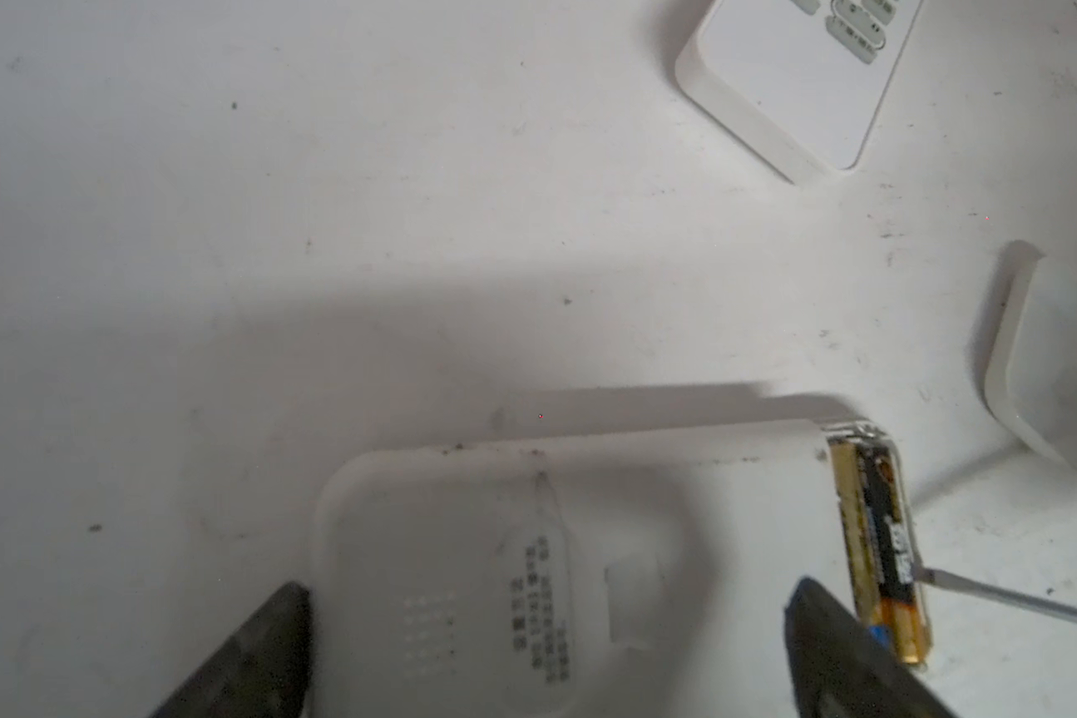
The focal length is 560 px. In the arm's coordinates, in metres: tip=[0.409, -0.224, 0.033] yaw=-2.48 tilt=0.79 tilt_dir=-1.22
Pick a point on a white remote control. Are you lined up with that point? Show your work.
White remote control: pixel (486, 576)
Spot straight below the gripper: (535, 603)
Error right in the image ≈ -0.009 m
Error up in the image ≈ 0.005 m
Image right, in the arm's axes = (cos(yaw), sin(yaw)) = (cos(-2.48), sin(-2.48)) = (-0.789, -0.614)
Image up, in the arm's axes = (-sin(yaw), cos(yaw)) = (0.614, -0.789)
Move = error right × image right + error up × image up = -0.009 × (-0.789, -0.614) + 0.005 × (0.614, -0.789) = (0.010, 0.002) m
Goal = tip + move = (0.409, -0.224) + (0.010, 0.002) = (0.419, -0.222) m
Length of the move = √(0.010² + 0.002²) = 0.010 m
Lined up (within 0.02 m)? 0.010 < 0.02, so yes
